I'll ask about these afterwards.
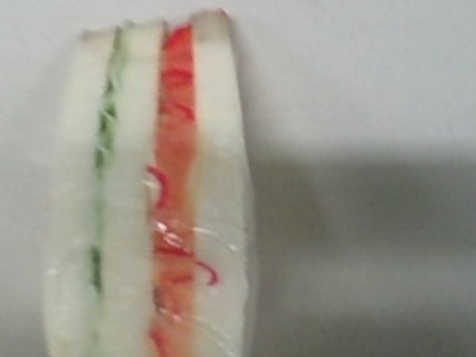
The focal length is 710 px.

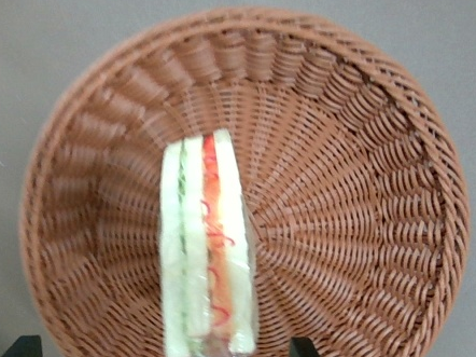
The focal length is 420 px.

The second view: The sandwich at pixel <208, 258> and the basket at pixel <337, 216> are 0.129 m apart.
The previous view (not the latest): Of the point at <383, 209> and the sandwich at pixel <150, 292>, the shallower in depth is the sandwich at pixel <150, 292>.
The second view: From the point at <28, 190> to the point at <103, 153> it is 0.060 m.
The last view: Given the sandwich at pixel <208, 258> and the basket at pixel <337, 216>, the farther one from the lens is the basket.
